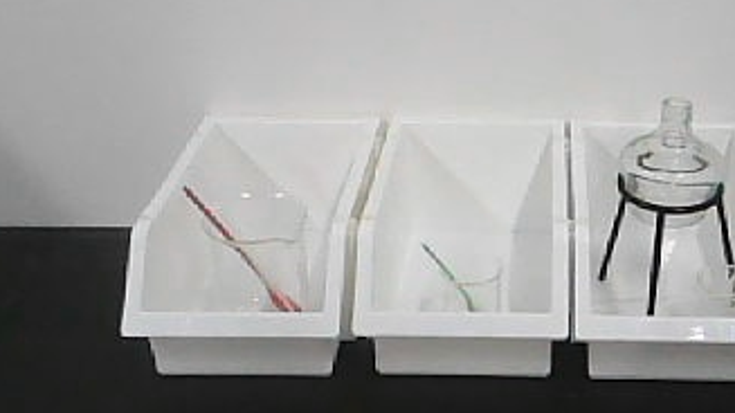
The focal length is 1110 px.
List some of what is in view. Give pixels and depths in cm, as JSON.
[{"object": "black tripod stand", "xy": [661, 209], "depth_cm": 83.2}, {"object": "glass beaker in left bin", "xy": [270, 227], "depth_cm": 98.2}, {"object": "red stirring rod", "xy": [264, 281], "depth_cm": 89.8}, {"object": "round glass flask", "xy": [673, 167], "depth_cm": 82.6}, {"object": "small beaker in middle bin", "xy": [457, 290], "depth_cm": 90.0}]
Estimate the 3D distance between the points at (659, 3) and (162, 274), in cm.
44.8
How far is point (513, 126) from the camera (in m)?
0.966
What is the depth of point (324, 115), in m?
0.966
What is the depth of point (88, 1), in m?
0.937
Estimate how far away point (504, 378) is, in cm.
82.0
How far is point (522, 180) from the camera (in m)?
0.982
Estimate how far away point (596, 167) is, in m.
0.970
